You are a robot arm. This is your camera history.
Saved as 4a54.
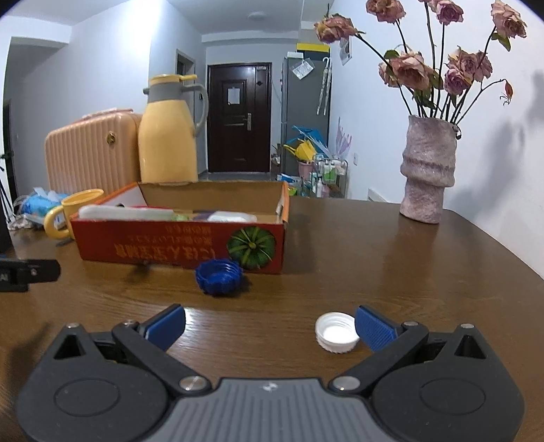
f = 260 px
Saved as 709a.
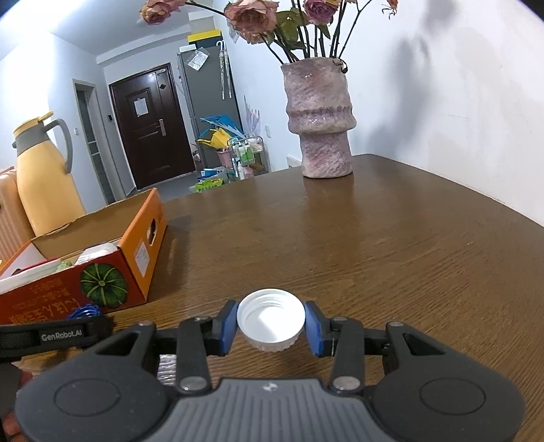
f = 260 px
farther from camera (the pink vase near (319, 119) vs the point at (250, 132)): The point at (250, 132)
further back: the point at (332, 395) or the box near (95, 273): The box near (95, 273)
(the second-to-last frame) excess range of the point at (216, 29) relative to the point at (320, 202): 284.4 cm
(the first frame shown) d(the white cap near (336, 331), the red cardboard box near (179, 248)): 21.1 cm
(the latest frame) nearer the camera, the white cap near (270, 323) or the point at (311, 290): The white cap near (270, 323)
